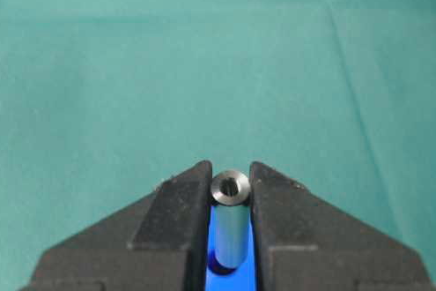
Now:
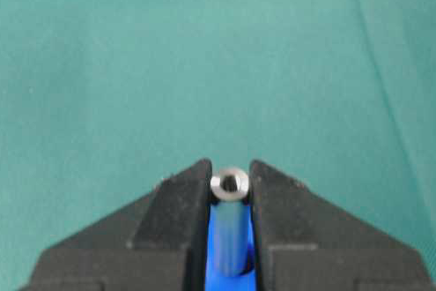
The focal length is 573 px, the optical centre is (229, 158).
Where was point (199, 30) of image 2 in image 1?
[190, 55]
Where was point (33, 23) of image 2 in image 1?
[36, 48]
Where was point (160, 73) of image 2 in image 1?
[154, 95]
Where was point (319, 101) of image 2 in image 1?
[299, 120]
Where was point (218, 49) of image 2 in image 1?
[206, 73]
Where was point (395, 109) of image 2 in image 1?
[367, 127]
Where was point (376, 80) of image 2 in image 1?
[351, 101]
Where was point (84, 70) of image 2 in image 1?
[84, 92]
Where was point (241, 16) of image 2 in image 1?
[228, 42]
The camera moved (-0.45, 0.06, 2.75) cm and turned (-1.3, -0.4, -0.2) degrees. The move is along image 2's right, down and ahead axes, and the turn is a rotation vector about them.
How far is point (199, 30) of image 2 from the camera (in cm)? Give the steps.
Match in image 1: (190, 55)
Lens distortion: small
With the camera's turn undone = (190, 55) rotated by (1.3, 0.4, 0.2) degrees = (194, 41)
Parallax in y = 41 - 30 = 11 px
Pixels from centre = 41 - 158 = -117 px
Depth = (focal length · move down - pixels from centre · move ahead) / parallax = (573 · 0.06 - (-117) · 2.75) / 11 = (34.38 - (-321.75)) / 11 = 356.13 / 11 = 32.4 cm
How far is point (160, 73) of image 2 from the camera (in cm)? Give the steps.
Match in image 1: (154, 95)
Lens distortion: small
With the camera's turn undone = (154, 95) rotated by (1.3, 0.4, 0.2) degrees = (158, 82)
Parallax in y = 82 - 73 = 9 px, too small to triangulate
Depth ≈ 30.2 cm
